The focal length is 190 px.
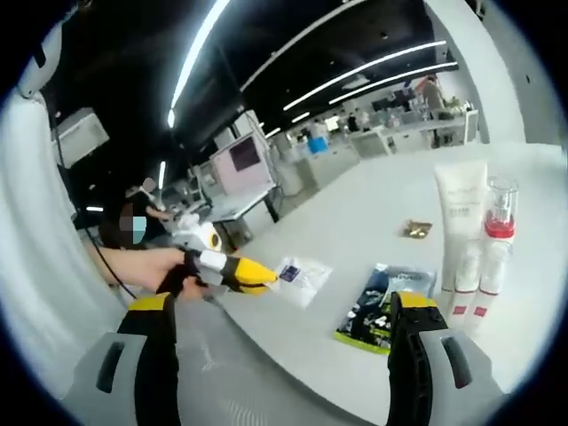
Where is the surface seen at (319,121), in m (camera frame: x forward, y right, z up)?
(4.604, 1.028, 2.511)

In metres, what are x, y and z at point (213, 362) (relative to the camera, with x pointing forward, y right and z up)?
(0.231, -0.116, -0.255)

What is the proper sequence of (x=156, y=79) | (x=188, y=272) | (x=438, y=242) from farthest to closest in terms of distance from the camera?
(x=156, y=79)
(x=438, y=242)
(x=188, y=272)

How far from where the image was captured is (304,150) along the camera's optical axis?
3315 millimetres

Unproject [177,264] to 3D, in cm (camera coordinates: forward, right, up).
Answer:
(24.1, -15.2, -7.4)

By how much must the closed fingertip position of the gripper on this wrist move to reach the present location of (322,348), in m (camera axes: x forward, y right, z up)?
(0.077, 0.045, -0.129)

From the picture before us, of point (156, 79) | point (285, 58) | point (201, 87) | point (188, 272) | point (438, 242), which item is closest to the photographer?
point (188, 272)

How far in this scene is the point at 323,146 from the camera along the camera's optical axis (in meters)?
3.02

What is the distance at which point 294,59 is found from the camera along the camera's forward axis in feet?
9.07

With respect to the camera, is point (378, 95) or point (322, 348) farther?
point (378, 95)

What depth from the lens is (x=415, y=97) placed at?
2901mm

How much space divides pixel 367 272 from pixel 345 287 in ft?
0.16

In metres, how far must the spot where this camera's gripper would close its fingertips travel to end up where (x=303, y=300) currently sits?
0.08

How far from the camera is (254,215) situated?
186.5cm

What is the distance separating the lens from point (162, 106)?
2.27 metres

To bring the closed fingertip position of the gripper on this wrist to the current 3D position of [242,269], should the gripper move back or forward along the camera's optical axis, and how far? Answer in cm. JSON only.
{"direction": "forward", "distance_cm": 9.2}

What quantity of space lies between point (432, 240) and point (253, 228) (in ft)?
5.55

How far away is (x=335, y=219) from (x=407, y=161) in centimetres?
58.0

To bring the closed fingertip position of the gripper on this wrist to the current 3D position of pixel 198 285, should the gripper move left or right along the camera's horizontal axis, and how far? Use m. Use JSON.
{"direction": "left", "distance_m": 0.135}

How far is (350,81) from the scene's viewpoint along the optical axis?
11.951 ft

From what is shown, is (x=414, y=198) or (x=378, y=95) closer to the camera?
(x=414, y=198)

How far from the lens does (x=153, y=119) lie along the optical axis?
2.46m

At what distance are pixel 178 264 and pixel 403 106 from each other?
507.1 cm

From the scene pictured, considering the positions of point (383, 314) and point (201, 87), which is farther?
point (201, 87)

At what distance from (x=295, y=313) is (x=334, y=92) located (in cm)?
511.0

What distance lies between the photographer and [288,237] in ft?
1.95

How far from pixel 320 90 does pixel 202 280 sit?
5124 millimetres
